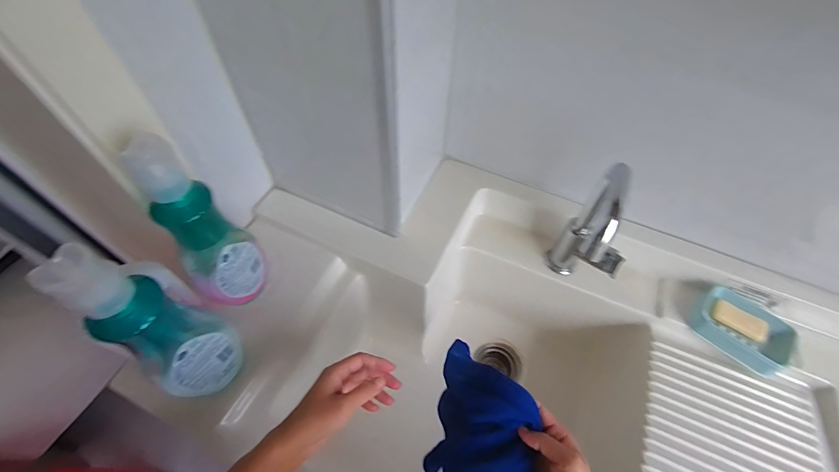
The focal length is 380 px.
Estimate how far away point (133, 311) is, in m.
0.378
